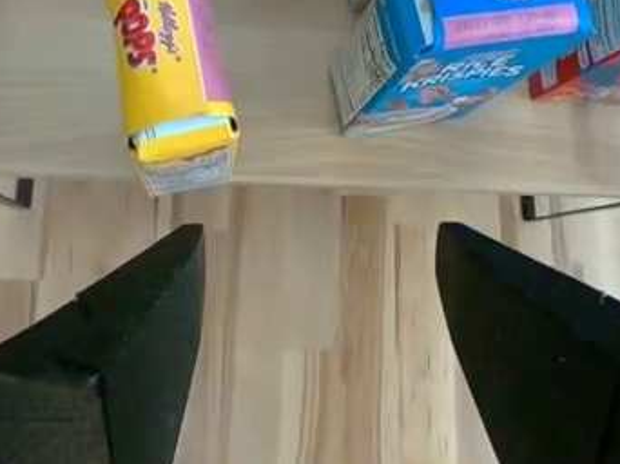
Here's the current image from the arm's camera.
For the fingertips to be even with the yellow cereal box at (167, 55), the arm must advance 9cm.
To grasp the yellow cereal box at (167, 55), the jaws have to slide left.
